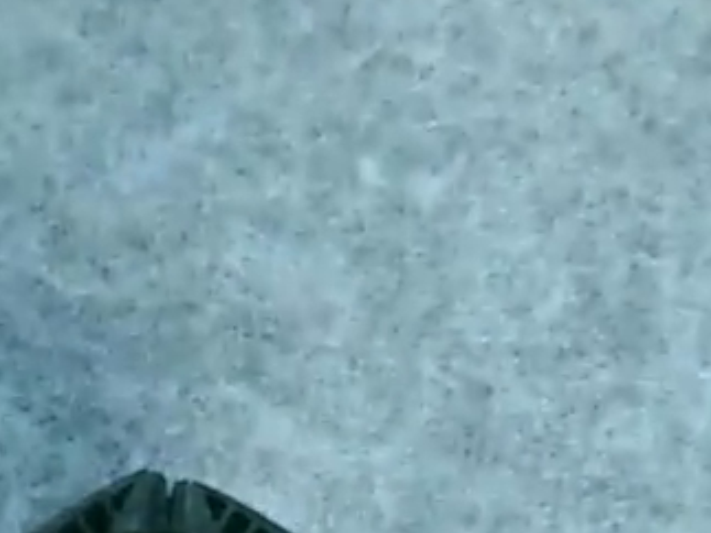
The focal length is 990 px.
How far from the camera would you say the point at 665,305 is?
0.508 ft

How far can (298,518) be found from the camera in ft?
0.452

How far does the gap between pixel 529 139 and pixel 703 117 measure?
0.028m

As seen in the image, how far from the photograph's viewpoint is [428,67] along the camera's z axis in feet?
0.502

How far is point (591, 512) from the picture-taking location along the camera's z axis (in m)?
0.148

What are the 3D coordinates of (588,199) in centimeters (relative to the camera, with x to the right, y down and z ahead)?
(3.5, -1.0, 15.5)

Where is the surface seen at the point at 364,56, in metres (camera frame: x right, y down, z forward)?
(0.001, -0.031, 0.151)

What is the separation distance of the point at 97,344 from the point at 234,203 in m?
0.028

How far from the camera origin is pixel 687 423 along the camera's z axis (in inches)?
6.01

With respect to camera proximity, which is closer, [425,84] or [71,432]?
[71,432]

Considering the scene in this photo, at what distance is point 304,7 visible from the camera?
0.493 ft

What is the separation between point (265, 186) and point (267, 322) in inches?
0.79

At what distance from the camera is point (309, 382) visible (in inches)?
5.56

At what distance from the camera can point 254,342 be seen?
5.52 inches

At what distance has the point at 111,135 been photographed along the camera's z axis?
0.462 ft

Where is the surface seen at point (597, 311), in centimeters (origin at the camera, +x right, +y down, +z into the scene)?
(3.6, 0.7, 15.2)

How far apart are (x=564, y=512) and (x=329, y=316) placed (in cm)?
4.5

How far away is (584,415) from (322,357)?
40mm

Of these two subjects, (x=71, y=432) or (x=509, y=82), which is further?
(x=509, y=82)

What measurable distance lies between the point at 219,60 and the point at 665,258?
2.89 inches
